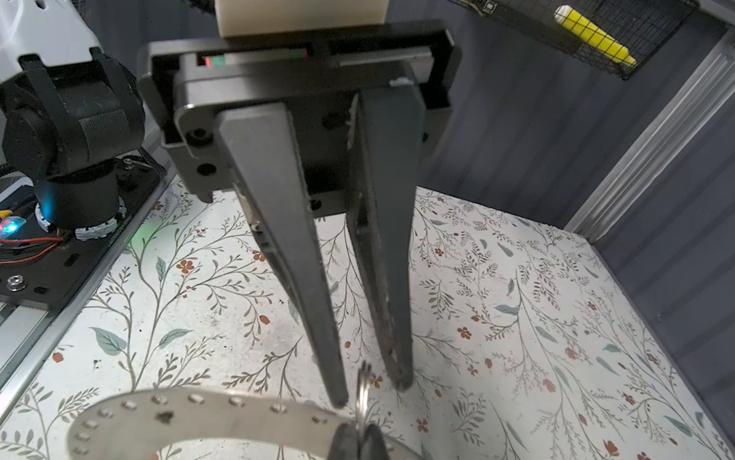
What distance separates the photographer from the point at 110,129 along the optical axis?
0.936 ft

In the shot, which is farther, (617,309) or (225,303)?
(617,309)

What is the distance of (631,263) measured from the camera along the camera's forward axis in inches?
25.88

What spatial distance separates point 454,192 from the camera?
2.328 feet

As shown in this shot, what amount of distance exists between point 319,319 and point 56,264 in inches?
13.05

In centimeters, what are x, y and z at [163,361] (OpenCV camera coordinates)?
(-16.7, 10.0, 28.9)

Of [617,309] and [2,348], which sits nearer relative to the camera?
[2,348]

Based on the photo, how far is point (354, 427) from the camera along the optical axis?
3.50 inches

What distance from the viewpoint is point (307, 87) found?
0.357 ft

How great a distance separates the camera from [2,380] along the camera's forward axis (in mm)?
248

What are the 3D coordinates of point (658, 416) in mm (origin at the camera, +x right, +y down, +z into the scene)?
(342, 206, 429)

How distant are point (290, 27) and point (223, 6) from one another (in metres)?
0.021

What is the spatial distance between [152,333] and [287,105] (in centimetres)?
27.6

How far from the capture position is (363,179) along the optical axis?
0.112 metres

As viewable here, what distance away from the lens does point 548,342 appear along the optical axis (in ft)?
1.507

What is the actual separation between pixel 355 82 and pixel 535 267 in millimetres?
543

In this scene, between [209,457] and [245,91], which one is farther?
[209,457]
